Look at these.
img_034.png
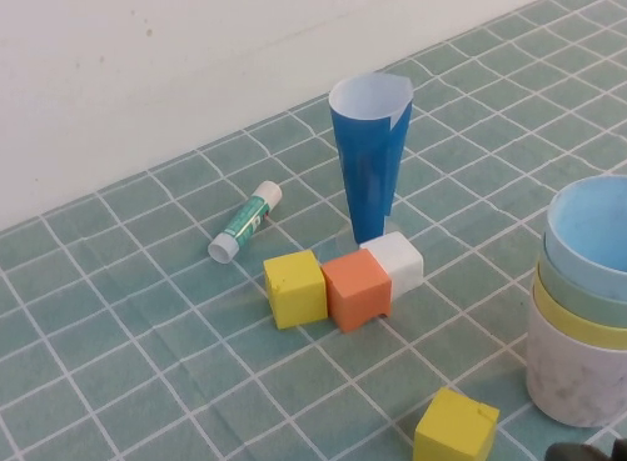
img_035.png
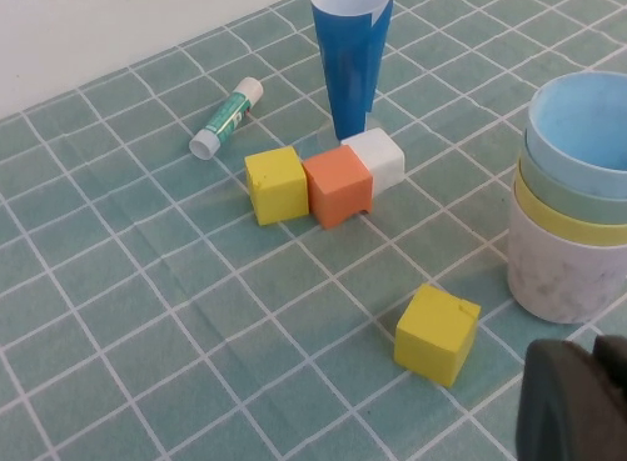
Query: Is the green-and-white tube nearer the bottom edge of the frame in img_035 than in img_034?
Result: no
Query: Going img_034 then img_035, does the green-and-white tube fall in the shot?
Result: no
